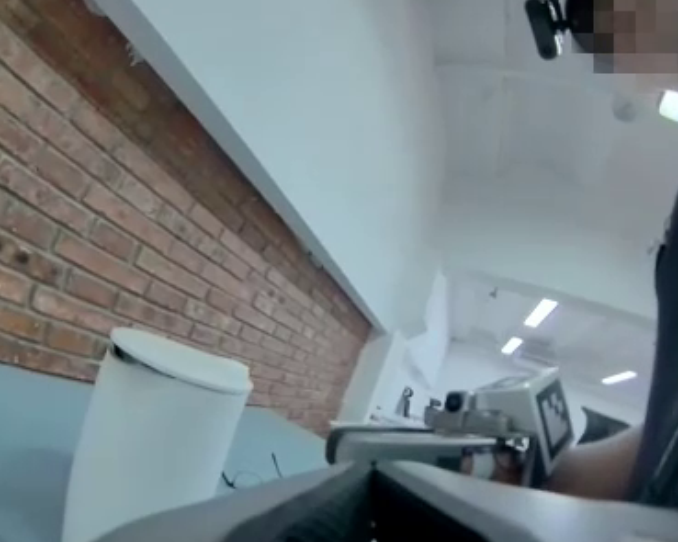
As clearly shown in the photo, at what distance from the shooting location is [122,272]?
561 millimetres

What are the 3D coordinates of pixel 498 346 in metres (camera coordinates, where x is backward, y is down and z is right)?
(-5.590, 1.636, 3.688)

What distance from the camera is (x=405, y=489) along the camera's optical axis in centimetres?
7.2

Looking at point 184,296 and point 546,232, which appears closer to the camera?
point 184,296

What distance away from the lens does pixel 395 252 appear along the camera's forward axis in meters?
1.734

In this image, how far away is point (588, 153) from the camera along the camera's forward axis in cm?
174.9

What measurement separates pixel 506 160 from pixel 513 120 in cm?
42.1

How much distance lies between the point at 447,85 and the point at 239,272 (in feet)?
6.510

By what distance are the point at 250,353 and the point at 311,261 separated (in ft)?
1.546

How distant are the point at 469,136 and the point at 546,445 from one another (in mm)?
2531

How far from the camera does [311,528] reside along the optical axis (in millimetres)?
59

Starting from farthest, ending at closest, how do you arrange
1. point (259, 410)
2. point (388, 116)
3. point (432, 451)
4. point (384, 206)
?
point (384, 206)
point (388, 116)
point (259, 410)
point (432, 451)

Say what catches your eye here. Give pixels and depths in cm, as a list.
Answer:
- kettle [158,438]: 15.8 cm

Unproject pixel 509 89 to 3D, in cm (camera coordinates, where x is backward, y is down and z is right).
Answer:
(-165.7, -135.6, 117.2)

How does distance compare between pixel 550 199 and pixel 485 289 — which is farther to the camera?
pixel 485 289

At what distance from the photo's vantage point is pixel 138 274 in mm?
597

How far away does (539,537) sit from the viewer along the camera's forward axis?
0.115ft

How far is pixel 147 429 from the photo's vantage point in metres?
0.156
